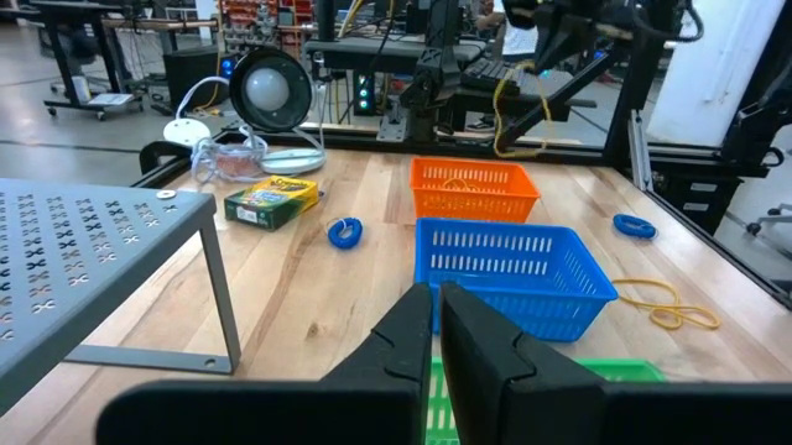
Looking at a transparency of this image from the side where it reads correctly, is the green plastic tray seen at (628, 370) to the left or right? Right
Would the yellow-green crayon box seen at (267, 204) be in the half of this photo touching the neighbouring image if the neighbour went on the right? No
